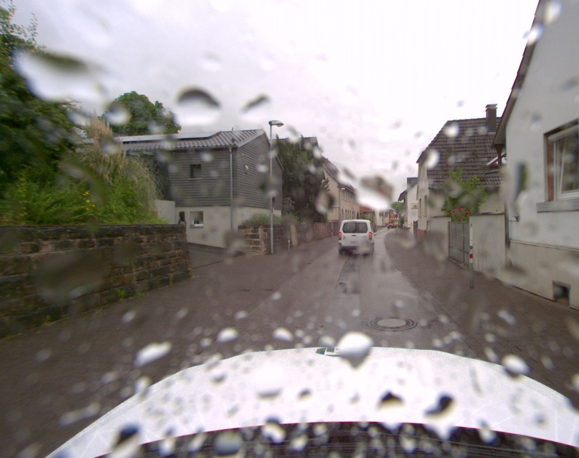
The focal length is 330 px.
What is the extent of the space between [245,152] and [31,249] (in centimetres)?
1261

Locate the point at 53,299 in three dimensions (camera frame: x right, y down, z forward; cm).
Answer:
(-348, 105, 556)

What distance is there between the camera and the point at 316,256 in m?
15.6

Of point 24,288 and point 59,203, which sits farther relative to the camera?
point 59,203

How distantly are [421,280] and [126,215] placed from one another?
7417 mm

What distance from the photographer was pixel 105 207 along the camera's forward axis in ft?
25.2

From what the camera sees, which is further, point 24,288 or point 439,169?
point 439,169

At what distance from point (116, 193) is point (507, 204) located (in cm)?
903

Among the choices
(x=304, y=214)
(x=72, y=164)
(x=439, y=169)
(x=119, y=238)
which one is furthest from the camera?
(x=304, y=214)

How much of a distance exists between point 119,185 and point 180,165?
7921mm

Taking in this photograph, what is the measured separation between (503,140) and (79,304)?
30.2 feet

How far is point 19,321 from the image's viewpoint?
16.7 ft

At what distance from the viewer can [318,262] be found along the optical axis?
13.3 m

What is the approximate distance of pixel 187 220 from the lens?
17272mm

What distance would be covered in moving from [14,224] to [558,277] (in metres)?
8.93

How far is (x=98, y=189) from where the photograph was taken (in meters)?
8.72

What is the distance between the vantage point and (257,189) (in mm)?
18549

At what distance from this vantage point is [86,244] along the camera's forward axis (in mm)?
6268

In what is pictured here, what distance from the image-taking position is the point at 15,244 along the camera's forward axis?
509 cm

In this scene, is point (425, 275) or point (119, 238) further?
point (425, 275)

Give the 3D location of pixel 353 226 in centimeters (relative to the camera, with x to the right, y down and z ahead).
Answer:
(324, -10, 1591)

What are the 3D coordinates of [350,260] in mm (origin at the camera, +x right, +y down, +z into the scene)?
(3118, 1525, 15894)

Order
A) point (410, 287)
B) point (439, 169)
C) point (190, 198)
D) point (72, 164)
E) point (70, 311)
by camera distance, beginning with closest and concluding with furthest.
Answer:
point (70, 311) < point (410, 287) < point (72, 164) < point (190, 198) < point (439, 169)
